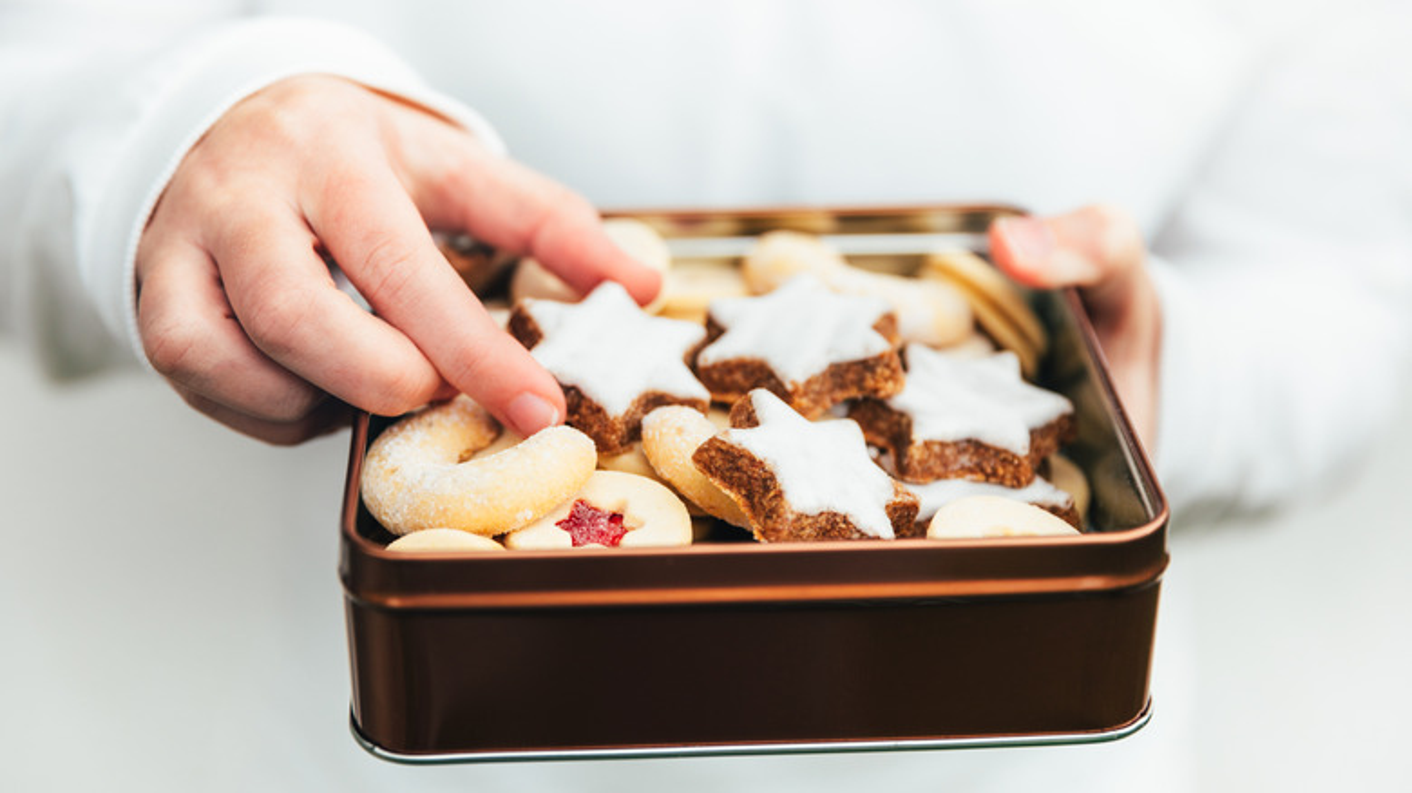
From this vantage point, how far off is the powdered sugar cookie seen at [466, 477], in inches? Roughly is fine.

17

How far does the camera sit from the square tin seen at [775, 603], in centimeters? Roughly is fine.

40

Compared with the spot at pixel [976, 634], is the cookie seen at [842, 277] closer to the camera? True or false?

False.

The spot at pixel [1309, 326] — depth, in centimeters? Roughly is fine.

67

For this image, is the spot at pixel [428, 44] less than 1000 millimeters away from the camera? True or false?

True.

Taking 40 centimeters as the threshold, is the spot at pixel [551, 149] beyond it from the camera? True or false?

True.

